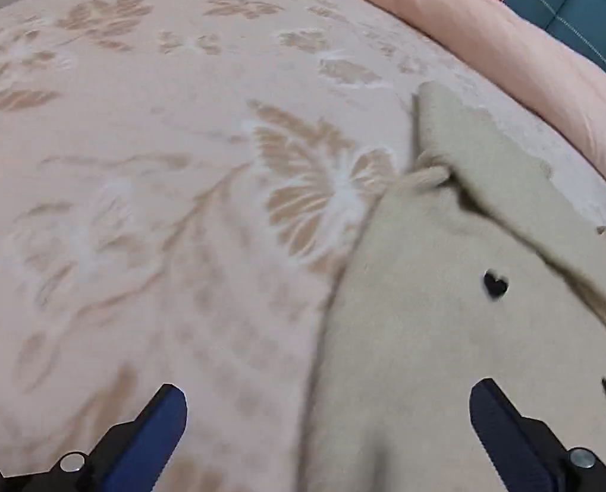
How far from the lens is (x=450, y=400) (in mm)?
150

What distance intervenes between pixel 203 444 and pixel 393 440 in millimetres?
77

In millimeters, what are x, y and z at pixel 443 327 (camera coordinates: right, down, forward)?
(72, 41, 174)

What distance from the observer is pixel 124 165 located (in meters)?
0.167

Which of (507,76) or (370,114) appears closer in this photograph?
(370,114)

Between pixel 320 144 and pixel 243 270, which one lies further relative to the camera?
pixel 320 144

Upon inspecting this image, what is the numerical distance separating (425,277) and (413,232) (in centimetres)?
3.2

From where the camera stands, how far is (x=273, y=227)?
18.3cm

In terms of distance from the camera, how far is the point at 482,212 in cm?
25.7

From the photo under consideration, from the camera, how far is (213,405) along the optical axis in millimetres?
121

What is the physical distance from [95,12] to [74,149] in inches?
7.85

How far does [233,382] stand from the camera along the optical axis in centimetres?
12.9

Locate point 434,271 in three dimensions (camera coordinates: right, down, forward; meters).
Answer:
(0.074, 0.013, 0.197)

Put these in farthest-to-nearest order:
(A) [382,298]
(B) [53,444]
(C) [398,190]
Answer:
(C) [398,190] > (A) [382,298] > (B) [53,444]

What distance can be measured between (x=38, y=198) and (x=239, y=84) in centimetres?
16.4

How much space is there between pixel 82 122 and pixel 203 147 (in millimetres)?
75

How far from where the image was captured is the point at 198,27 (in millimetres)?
284

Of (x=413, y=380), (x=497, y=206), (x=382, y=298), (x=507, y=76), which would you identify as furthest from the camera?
(x=507, y=76)

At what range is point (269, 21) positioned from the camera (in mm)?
350

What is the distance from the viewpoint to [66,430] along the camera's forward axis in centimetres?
9.3

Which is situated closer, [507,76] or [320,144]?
[320,144]

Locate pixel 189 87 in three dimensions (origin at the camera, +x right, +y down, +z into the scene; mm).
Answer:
(-77, -108, 224)

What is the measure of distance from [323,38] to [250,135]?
24.4 centimetres
